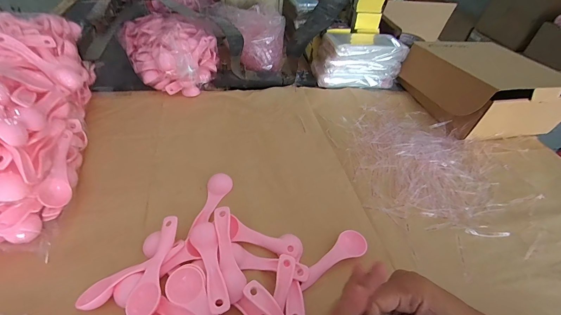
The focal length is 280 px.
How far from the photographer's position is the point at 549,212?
1.506 ft

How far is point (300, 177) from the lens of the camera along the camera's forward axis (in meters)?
0.46

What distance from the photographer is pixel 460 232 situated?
15.78 inches

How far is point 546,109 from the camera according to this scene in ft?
1.89

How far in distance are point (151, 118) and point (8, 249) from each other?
0.923 ft

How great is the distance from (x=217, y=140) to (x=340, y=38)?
41.2cm

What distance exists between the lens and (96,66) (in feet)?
1.86

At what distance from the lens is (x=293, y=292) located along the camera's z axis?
1.003 feet

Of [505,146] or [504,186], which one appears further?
[505,146]

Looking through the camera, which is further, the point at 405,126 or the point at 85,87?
the point at 405,126

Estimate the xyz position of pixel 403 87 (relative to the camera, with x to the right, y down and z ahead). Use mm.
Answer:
(314, -179, 705)

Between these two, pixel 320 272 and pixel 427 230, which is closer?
pixel 320 272

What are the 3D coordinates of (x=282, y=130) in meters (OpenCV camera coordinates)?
(0.004, -0.053, 0.541)

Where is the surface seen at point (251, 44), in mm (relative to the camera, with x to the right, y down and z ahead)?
(-68, -267, 653)

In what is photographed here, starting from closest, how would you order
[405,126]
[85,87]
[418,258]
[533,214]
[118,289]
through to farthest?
1. [118,289]
2. [418,258]
3. [533,214]
4. [85,87]
5. [405,126]

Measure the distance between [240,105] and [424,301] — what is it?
0.47 meters

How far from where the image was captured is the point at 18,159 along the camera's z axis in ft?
0.99

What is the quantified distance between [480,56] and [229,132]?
84.3cm

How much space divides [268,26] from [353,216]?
48.0 cm

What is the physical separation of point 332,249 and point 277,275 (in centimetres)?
8.3

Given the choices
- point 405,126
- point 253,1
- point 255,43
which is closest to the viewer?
point 405,126

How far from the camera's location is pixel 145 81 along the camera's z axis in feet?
1.81

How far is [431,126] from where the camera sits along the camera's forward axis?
23.07 inches
